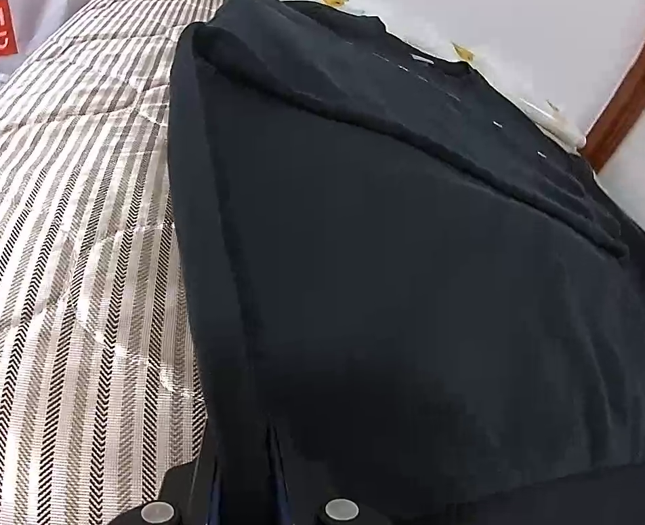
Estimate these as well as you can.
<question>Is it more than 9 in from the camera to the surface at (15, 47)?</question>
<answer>Yes.</answer>
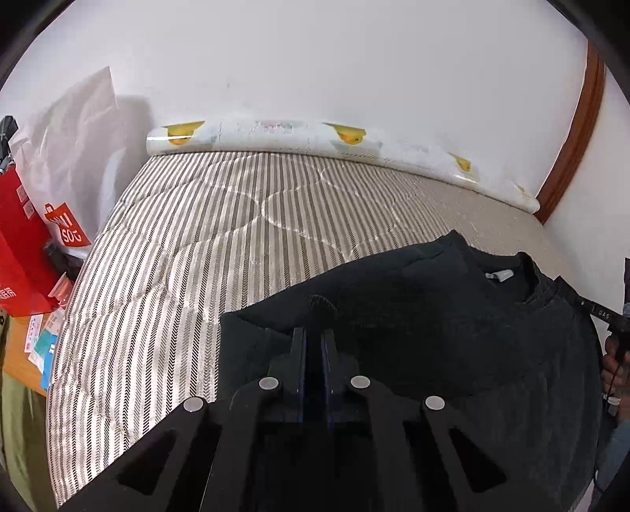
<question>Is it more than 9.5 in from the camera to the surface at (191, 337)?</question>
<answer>No.</answer>
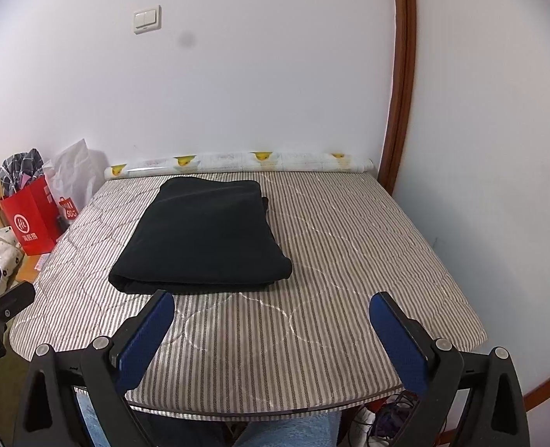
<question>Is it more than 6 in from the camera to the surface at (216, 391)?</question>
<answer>Yes.</answer>
